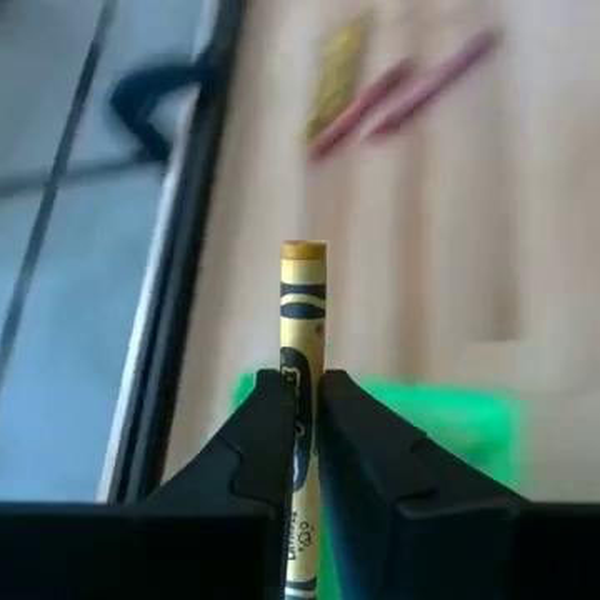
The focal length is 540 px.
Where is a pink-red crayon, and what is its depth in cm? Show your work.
Position in the image: (480, 44)
Opposite edges: (375, 137), (495, 31)
Apparent size = √((495 − 375)² + (137 − 31)²) = 160 px
Actual size ≈ 8.9 cm
Depth = focal length × actual size / apparent size = 540 × 8.9 / 160 = 30.0 cm
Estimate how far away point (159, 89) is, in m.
0.380
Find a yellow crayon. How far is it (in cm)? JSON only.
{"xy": [304, 290], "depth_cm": 9.9}
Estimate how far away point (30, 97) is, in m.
2.291
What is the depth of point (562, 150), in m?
0.265
